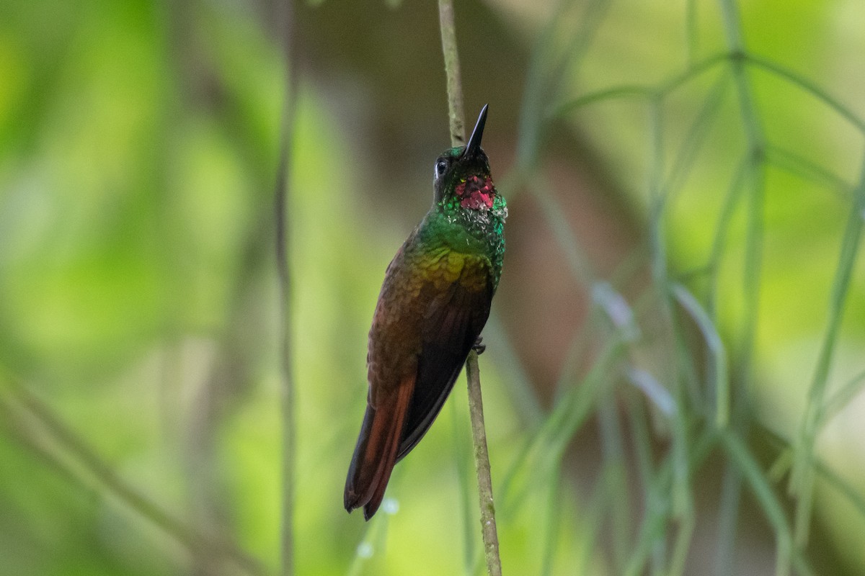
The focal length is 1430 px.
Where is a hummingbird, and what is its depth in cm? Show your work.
Location: (427, 316)
Edges: (365, 516), (486, 105)
Size in the image = sqrt((486 - 365)**2 + (516 - 105)**2) = 428 px
True size ~ 10.3 cm
Distance = focal length * true size / size in the image = 1430 * 10.3 / 428 = 34.4 cm
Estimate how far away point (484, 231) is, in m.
0.354
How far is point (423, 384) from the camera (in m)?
0.338
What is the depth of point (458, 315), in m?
0.341
